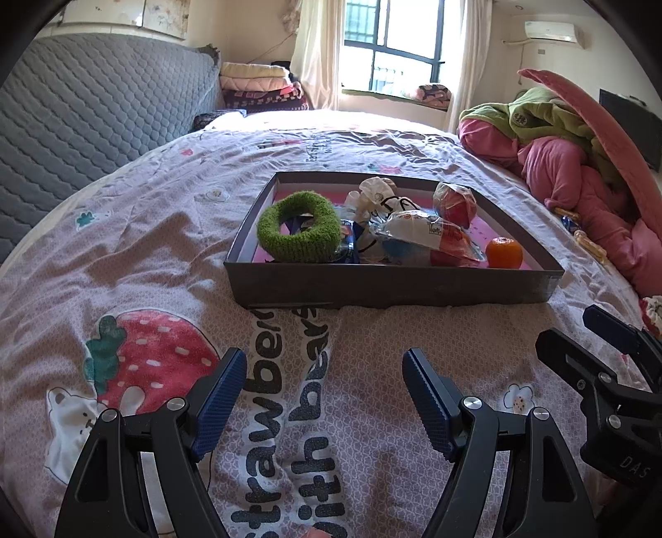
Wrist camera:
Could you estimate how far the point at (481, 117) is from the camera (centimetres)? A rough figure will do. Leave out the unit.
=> 74
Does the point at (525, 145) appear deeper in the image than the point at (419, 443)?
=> yes
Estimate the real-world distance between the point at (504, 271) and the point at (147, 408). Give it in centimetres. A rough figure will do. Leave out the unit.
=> 25
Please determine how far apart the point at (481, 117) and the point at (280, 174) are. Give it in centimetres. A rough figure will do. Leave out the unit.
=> 97
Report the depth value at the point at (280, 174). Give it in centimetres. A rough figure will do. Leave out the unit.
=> 33
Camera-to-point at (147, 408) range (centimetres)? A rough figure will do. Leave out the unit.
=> 10
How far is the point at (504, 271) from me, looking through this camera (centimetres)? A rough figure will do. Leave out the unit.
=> 16
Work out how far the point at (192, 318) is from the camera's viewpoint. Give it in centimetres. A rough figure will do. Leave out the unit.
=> 15
